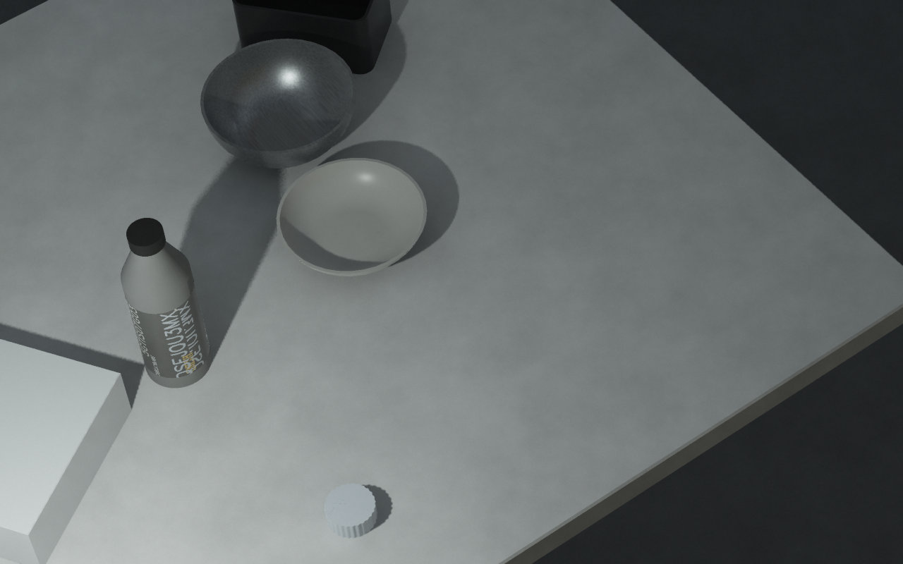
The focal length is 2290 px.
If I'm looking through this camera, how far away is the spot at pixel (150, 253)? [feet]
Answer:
Close to 6.0 feet.
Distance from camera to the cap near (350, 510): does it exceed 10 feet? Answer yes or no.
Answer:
no
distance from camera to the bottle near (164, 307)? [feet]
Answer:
Estimated at 6.1 feet.
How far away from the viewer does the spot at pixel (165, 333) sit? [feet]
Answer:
The camera is 6.2 feet from the spot at pixel (165, 333).
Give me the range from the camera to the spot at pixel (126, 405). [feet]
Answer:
6.3 feet from the camera.
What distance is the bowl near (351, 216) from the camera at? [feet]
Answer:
The bowl near (351, 216) sits about 6.8 feet away.
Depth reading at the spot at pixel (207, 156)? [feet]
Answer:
The camera is 7.0 feet from the spot at pixel (207, 156).
